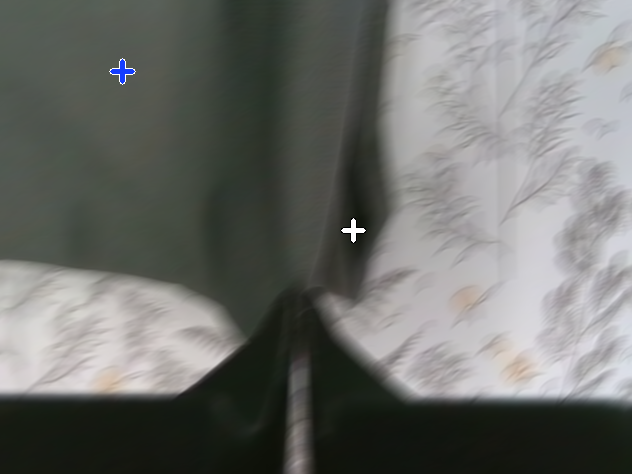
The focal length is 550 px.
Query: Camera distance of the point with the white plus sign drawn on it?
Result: About 22.1 cm.
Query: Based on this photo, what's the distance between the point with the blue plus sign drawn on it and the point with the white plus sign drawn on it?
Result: 10.7 cm or so.
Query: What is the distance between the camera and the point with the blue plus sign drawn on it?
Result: 20.1 cm.
